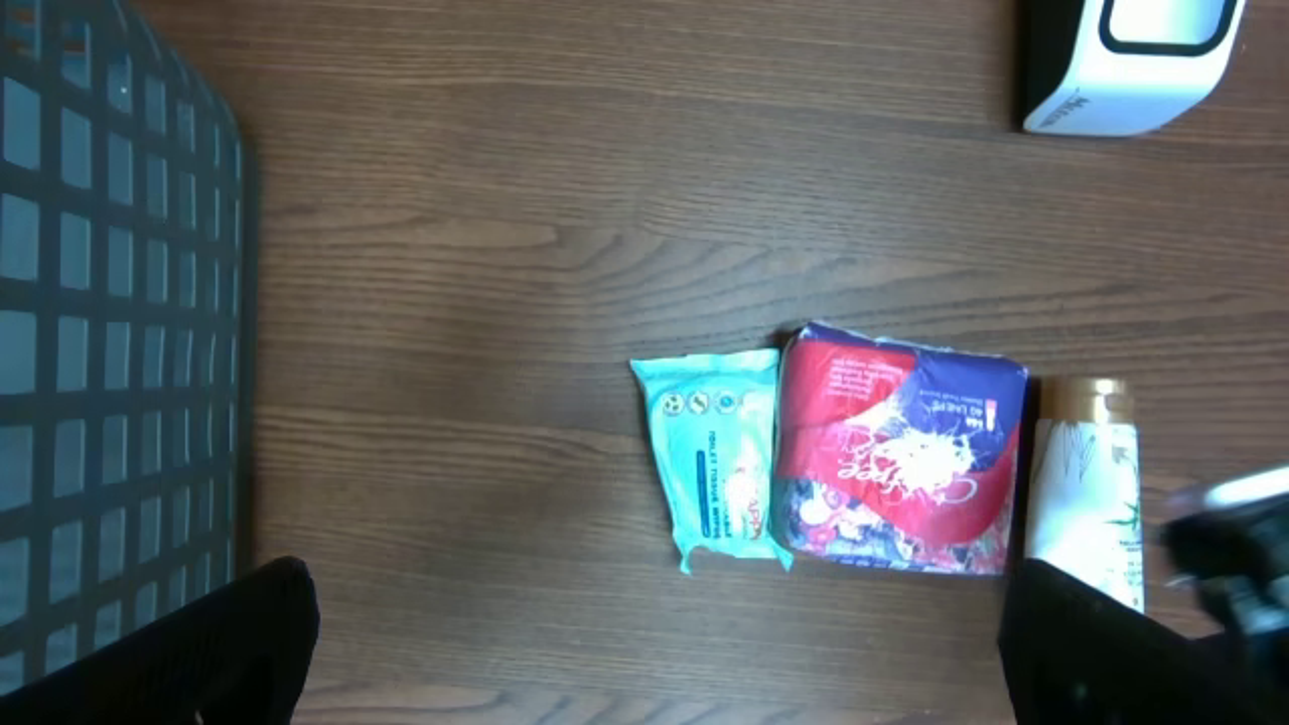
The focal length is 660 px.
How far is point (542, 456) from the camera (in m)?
0.400
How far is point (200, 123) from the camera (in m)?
0.316
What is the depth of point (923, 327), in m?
0.410
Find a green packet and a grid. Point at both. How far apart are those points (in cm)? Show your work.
Green packet: pixel (709, 391), depth ≈ 37.8 cm
Grid: pixel (127, 274), depth ≈ 25.8 cm
Gap in the image plane ≈ 24.9 cm
Depth gap = 37.8 - 25.8 = 12.0 cm
Straight-line distance = √(gap in the image plane² + depth gap²) = √(24.9² + 12.0²) = 27.6 cm
